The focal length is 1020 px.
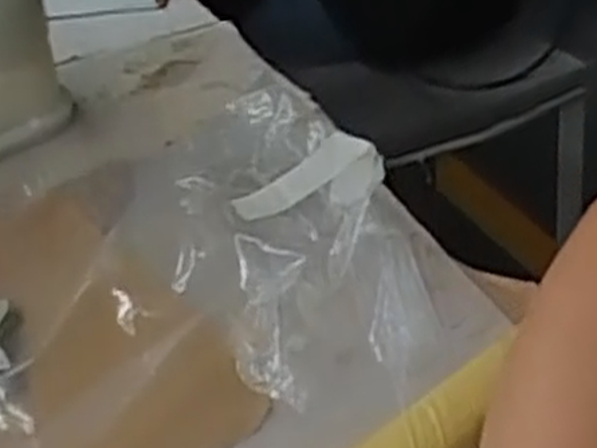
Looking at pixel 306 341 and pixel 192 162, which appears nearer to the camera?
pixel 306 341

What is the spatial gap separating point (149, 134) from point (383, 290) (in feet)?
0.75

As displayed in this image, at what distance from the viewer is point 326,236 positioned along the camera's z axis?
17.28 inches

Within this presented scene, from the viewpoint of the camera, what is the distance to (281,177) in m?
0.47

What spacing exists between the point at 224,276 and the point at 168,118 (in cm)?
21.6

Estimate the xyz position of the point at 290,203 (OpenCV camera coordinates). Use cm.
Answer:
(-0.4, -0.9, 46.4)

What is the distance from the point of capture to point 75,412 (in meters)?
0.39

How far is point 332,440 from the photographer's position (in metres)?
0.39

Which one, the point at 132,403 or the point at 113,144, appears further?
the point at 113,144

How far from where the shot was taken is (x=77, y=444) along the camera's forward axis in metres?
0.38

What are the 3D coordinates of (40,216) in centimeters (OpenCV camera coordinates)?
(-13.4, -0.4, 52.5)

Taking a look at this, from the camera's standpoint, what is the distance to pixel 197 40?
2.348ft

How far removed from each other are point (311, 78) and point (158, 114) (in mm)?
410

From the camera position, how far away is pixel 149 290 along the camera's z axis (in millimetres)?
429

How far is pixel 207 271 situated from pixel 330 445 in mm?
93

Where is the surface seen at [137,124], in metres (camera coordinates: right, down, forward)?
(-0.098, -0.061, 0.618)

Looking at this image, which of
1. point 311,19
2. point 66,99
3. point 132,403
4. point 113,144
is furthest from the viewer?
point 311,19

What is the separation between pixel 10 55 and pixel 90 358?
268 millimetres

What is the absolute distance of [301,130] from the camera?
49.3 cm

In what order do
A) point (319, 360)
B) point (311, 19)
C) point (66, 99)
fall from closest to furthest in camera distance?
point (319, 360), point (66, 99), point (311, 19)

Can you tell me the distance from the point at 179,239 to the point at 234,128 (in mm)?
83

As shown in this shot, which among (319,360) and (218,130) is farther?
(218,130)

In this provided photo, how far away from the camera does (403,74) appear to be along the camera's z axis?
38.44 inches
